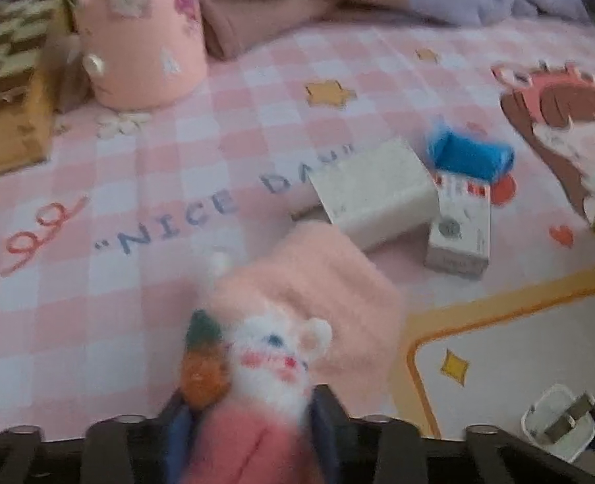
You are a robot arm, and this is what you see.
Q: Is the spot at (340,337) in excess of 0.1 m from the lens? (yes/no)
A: Yes.
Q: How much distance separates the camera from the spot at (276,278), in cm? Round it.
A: Approx. 17 cm.
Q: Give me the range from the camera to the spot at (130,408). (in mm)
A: Approx. 178 mm.
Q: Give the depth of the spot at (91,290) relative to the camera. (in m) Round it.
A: Approx. 0.21 m.
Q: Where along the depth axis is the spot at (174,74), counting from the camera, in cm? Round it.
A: Approx. 30 cm.
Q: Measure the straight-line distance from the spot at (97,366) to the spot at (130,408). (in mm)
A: Approx. 25 mm.
